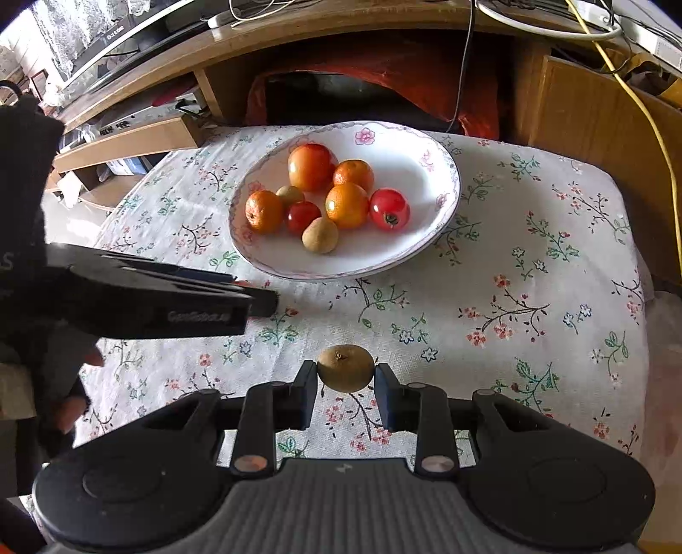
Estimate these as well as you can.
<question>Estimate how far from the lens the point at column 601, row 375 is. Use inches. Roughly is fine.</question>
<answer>Approx. 6 inches</answer>
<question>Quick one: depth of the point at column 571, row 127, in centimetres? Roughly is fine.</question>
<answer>Approx. 21 centimetres</answer>
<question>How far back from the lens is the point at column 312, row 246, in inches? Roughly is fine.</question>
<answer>Approx. 9 inches</answer>
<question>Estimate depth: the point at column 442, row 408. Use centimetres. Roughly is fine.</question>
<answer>Approx. 8 centimetres</answer>
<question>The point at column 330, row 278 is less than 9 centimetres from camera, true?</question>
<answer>No</answer>
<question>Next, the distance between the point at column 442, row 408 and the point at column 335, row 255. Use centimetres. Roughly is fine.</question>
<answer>Approx. 16 centimetres</answer>
